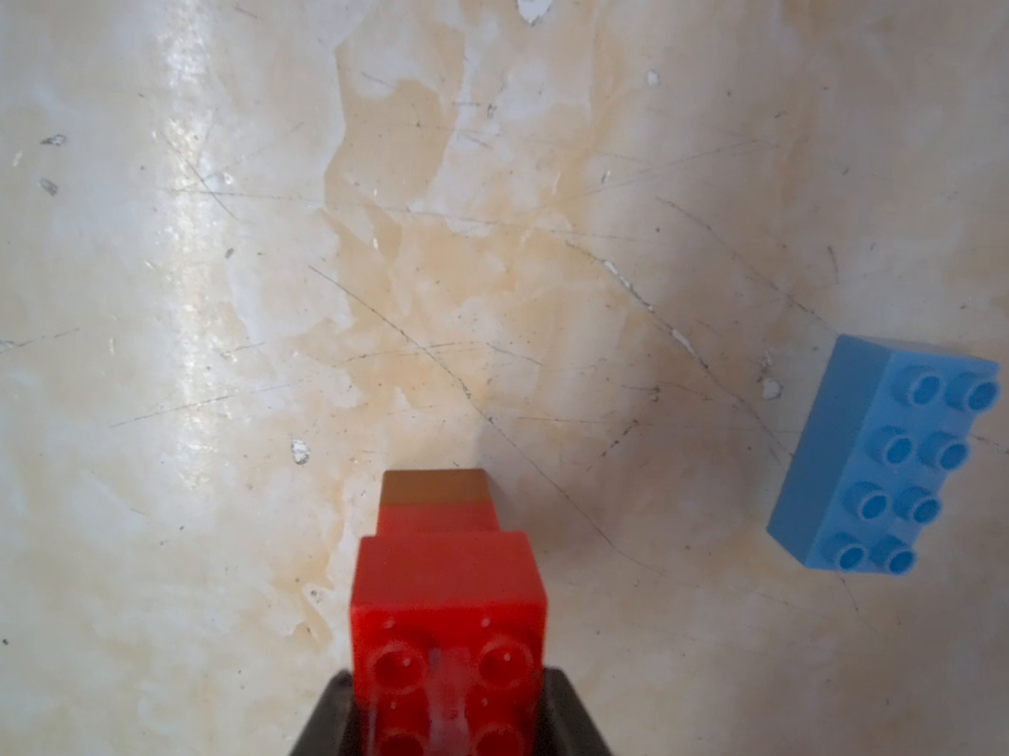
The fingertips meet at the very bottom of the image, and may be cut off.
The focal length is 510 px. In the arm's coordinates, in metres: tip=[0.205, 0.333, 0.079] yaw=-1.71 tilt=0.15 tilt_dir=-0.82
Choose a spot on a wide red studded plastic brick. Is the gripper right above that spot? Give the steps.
Wide red studded plastic brick: at (449, 598)
Going straight down, the gripper lands at: (445, 715)
Offset right in the image ≈ 0.001 m
Offset up in the image ≈ 0.029 m
Image right, in the arm's axes = (cos(yaw), sin(yaw)) = (cos(-1.71), sin(-1.71)) = (-0.139, -0.990)
Image up, in the arm's axes = (-sin(yaw), cos(yaw)) = (0.990, -0.139)
Move = offset right × image right + offset up × image up = 0.001 × (-0.139, -0.990) + 0.029 × (0.990, -0.139) = (0.029, -0.005) m
Target = tip + move = (0.205, 0.333) + (0.029, -0.005) = (0.234, 0.328) m
Distance to move = √(0.029² + (-0.005)²) = 0.029 m
Lined up (within 0.02 m)? 0.029 ≥ 0.02, so no
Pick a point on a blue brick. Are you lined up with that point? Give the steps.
Blue brick: at (905, 395)
Going straight down, the gripper lands at: (445, 715)
Offset right in the image ≈ 0.128 m
Offset up in the image ≈ 0.042 m
Image right, in the arm's axes = (cos(yaw), sin(yaw)) = (cos(-1.71), sin(-1.71)) = (-0.139, -0.990)
Image up, in the arm's axes = (-sin(yaw), cos(yaw)) = (0.990, -0.139)
Move = offset right × image right + offset up × image up = 0.128 × (-0.139, -0.990) + 0.042 × (0.990, -0.139) = (0.024, -0.133) m
Target = tip + move = (0.205, 0.333) + (0.024, -0.133) = (0.229, 0.200) m
Distance to move = √(0.024² + (-0.133)²) = 0.135 m
Lined up (within 0.02 m)? 0.135 ≥ 0.02, so no
